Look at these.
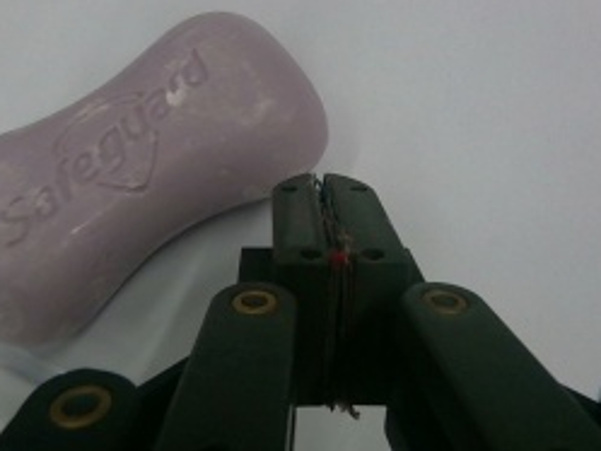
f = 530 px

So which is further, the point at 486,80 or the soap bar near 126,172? The point at 486,80 is deeper.
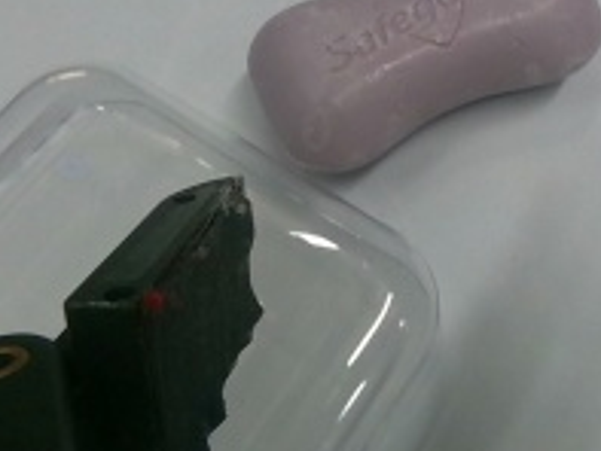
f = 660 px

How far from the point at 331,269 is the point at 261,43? Best guess: 62 mm.
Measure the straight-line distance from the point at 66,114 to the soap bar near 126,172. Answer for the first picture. Best guess: 21 mm.
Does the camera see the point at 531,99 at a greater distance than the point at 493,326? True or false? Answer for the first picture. true
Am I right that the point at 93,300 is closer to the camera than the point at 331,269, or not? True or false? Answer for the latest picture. true
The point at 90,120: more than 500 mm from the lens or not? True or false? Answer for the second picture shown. false
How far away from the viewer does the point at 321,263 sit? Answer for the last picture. About 177 mm from the camera.
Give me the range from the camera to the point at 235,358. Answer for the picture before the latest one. 62 mm or so.
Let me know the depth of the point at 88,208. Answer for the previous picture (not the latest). Somewhere near 110 mm.
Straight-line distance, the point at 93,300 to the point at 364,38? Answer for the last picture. Approximately 112 mm.
